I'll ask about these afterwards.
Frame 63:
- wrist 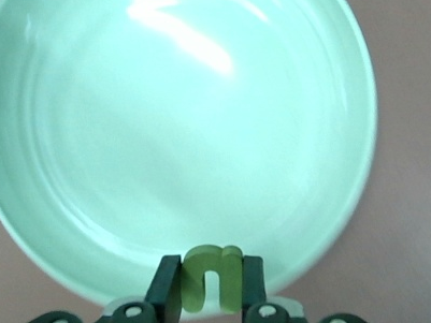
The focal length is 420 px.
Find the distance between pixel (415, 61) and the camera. About 210 millimeters.
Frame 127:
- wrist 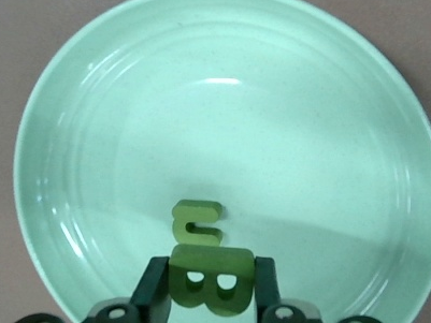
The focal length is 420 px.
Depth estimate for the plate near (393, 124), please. About 172 millimeters.
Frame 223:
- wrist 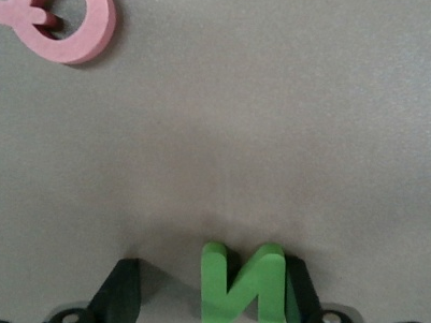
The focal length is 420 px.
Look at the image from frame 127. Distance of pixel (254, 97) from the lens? About 194 millimeters.
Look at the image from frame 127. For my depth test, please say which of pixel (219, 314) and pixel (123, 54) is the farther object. Pixel (123, 54).
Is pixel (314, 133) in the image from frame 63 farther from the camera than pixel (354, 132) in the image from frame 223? Yep.
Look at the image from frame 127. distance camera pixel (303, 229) About 206 millimeters.
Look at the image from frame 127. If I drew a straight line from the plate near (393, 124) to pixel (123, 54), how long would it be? About 125 millimeters.
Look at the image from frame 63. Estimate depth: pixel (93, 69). About 225 millimeters.
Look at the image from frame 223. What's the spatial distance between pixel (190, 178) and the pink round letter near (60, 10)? About 71 millimeters.
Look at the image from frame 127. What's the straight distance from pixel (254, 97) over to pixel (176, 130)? About 42 millimeters.
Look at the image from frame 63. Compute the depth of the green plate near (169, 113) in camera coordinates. About 223 millimeters.
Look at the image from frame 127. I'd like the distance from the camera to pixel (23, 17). About 215 millimeters.
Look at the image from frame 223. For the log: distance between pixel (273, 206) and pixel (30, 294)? About 97 millimeters.
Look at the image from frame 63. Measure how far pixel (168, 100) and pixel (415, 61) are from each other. About 132 millimeters.
